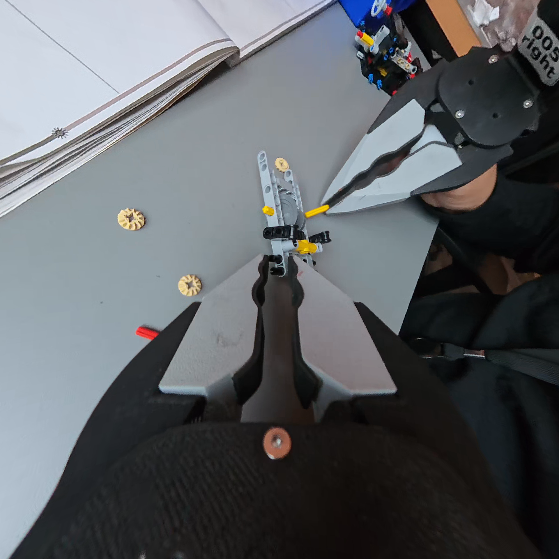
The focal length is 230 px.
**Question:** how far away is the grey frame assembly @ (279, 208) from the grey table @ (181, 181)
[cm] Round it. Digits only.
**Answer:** 7

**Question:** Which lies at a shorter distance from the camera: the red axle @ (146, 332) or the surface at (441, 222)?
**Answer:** red axle @ (146, 332)

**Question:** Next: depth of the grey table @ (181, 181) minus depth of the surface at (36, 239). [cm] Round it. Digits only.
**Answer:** 4

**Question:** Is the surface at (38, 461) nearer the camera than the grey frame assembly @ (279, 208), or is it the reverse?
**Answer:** surface at (38, 461)

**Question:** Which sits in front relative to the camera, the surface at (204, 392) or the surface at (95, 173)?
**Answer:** surface at (204, 392)

